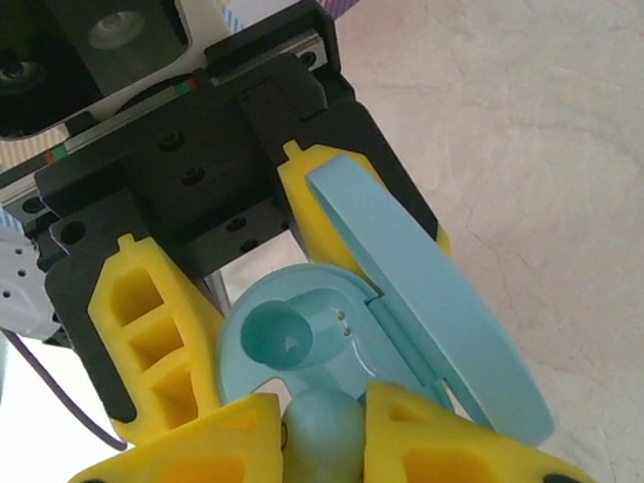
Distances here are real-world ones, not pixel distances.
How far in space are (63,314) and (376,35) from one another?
53.9cm

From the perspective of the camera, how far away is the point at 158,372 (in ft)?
0.374

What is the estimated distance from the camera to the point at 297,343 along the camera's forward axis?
11.9 cm

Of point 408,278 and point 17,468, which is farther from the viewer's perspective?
point 17,468

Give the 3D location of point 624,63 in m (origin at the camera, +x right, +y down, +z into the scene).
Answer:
(0.238, -0.140, 0.421)

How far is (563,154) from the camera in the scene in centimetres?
41.7

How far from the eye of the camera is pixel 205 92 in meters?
0.131

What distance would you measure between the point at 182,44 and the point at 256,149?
0.044m

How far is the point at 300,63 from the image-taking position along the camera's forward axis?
0.132 meters

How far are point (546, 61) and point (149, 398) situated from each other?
455 mm

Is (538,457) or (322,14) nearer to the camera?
(538,457)

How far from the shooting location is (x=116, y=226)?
0.397 ft

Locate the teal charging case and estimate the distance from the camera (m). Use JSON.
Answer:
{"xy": [241, 346], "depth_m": 0.115}

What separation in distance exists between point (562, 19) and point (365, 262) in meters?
0.458

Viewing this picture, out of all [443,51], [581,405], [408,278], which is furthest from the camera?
[443,51]

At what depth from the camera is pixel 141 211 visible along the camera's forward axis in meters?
0.126

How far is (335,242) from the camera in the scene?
0.393 feet

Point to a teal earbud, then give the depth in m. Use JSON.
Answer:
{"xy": [324, 442], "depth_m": 0.082}

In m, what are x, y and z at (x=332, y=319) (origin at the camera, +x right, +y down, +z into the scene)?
(0.002, 0.016, 0.115)
